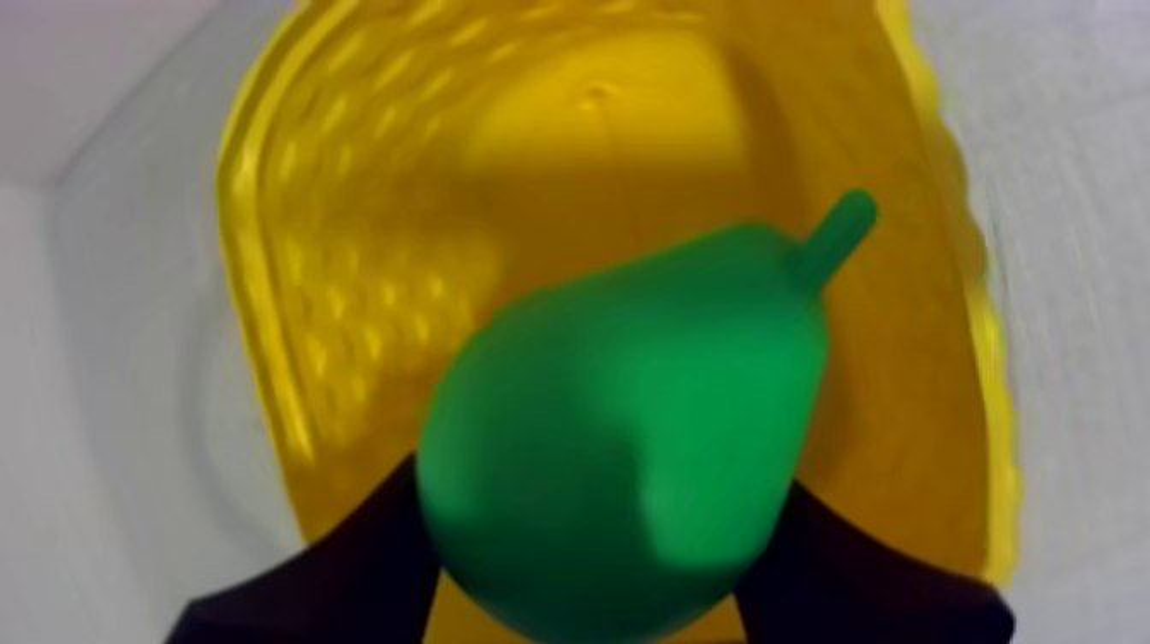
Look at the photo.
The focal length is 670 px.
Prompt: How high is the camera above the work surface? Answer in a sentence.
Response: It's 25.6 centimetres up.

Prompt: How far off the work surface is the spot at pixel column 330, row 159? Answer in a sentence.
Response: It's 7.1 centimetres up.

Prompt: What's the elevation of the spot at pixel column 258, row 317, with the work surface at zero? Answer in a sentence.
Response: It's 10.5 centimetres up.

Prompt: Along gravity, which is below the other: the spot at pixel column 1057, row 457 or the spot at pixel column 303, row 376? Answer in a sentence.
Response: The spot at pixel column 1057, row 457 is lower.

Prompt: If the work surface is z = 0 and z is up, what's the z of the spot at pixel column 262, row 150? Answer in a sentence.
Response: Its height is 10.0 centimetres.

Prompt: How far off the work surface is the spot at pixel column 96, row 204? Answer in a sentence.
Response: It's 0.0 centimetres up.

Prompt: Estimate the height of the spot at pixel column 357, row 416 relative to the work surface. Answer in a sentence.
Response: Its height is 7.6 centimetres.

